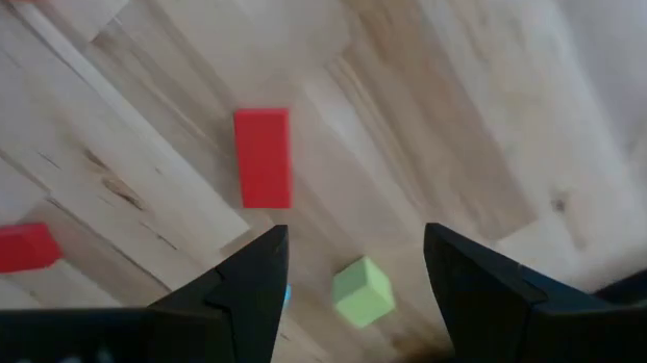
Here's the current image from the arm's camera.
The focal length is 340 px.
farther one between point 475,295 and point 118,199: Point 118,199
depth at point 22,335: 1.4 inches
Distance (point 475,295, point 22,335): 3.0 inches
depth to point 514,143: 8.1 inches
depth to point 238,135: 7.8 inches
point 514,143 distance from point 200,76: 7.6 inches
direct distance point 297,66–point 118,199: 5.9 inches
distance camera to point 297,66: 7.5 inches
